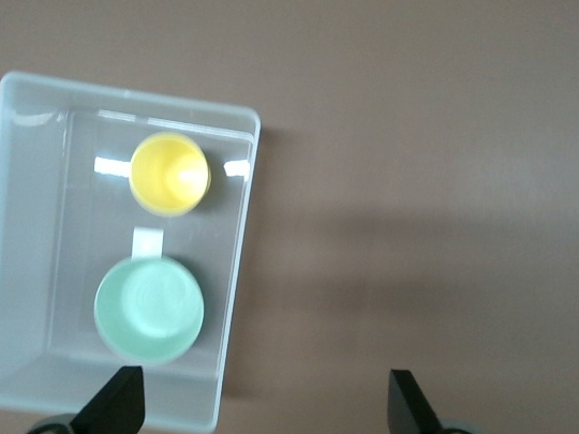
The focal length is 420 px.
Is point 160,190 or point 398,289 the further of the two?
point 398,289

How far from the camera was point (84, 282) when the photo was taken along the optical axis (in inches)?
19.72

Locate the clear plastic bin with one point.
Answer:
[12, 242]

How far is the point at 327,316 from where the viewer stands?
0.50 meters

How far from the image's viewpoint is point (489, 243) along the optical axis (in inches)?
19.76

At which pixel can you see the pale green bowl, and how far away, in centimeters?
(149, 318), 49.9 centimeters

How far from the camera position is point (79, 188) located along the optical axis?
0.49m

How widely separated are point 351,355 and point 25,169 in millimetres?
420

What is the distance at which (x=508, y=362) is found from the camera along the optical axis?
509 millimetres

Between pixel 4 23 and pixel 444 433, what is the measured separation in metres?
0.59

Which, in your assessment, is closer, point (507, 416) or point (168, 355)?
point (168, 355)

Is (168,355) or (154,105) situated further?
(168,355)

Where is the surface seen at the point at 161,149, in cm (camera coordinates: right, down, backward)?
(-13.5, -7.1, -44.1)

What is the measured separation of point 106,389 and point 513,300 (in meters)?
0.51

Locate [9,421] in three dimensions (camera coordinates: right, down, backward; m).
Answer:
(-0.349, 0.255, -0.506)

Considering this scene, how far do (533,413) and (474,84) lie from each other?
41.9cm

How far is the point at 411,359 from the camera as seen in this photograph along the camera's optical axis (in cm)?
50.8

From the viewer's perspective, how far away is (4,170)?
0.40 metres

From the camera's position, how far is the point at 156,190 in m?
0.45
